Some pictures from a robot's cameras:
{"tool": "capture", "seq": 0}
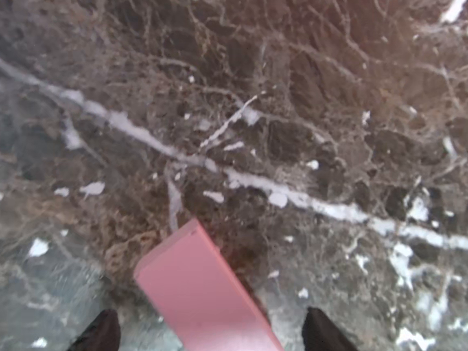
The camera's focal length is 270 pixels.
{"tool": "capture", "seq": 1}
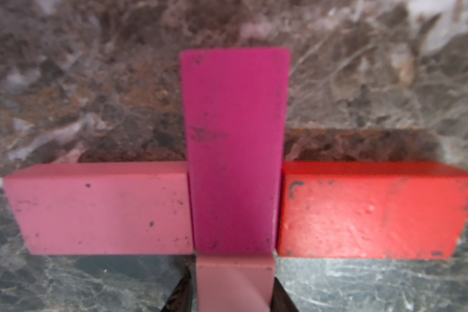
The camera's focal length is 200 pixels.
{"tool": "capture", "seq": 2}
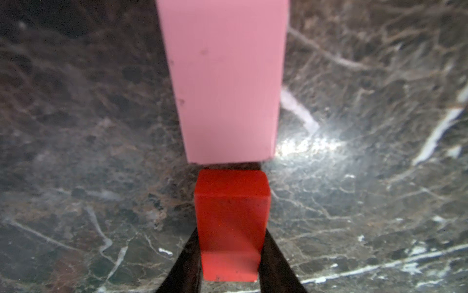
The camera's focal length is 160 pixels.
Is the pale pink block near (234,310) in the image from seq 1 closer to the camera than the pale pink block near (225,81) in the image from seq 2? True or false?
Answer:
False
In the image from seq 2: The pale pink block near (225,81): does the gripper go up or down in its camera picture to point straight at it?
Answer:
Up
